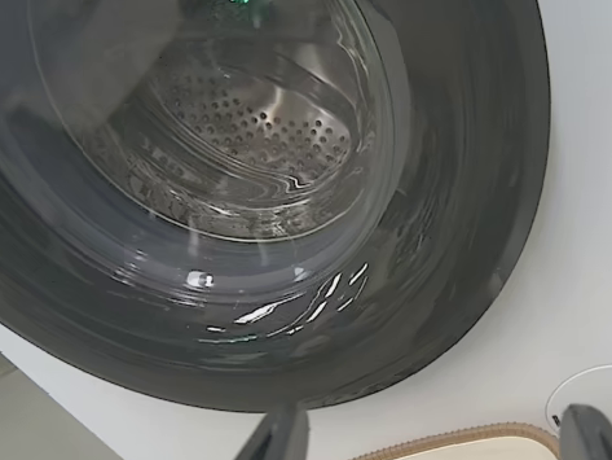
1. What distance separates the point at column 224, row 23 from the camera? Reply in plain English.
Close to 45.4 cm.
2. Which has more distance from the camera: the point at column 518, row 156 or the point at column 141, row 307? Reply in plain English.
My answer is the point at column 141, row 307.
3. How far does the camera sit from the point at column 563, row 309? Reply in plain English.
47.5 cm or so.
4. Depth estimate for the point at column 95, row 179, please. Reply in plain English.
Somewhere near 54.8 cm.
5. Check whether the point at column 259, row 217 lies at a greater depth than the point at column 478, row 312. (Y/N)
Y
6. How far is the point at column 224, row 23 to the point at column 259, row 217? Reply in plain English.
Roughly 14.8 cm in a straight line.
